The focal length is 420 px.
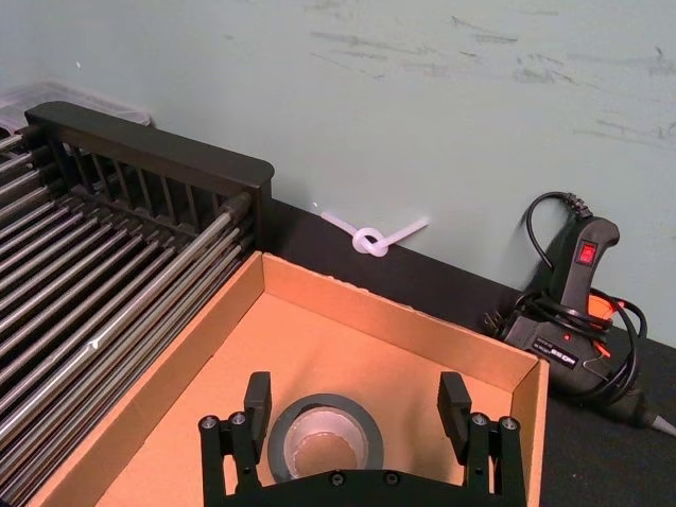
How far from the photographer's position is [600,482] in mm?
233

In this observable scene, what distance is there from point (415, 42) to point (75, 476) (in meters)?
0.30

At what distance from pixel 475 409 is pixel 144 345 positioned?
0.662ft

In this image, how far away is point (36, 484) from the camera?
0.18m

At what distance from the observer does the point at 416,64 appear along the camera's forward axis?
271 millimetres

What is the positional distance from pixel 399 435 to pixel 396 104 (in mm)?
219

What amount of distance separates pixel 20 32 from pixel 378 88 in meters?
0.43

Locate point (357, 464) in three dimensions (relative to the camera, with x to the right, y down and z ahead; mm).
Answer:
(11, 119, 232)

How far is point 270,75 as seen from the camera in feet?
1.09

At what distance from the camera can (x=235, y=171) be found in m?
0.28

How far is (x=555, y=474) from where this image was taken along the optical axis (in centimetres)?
23.5

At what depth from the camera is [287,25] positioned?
11.89 inches

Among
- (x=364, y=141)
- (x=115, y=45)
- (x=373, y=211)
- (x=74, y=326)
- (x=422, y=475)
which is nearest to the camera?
(x=422, y=475)

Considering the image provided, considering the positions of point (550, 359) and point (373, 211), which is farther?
point (373, 211)

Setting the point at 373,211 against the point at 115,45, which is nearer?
the point at 373,211

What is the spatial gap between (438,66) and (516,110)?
0.184ft

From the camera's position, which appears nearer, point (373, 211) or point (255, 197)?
point (255, 197)

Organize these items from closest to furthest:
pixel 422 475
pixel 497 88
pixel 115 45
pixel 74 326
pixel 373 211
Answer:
pixel 422 475, pixel 497 88, pixel 74 326, pixel 373 211, pixel 115 45

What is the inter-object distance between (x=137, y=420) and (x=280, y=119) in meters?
0.25

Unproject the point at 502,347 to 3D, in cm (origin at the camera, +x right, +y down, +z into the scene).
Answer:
(10.1, 5.8, 25.3)

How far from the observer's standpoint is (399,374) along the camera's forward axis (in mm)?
277

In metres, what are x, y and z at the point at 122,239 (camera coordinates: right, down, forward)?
(-0.178, -0.012, 0.345)

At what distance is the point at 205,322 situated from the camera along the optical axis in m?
0.26
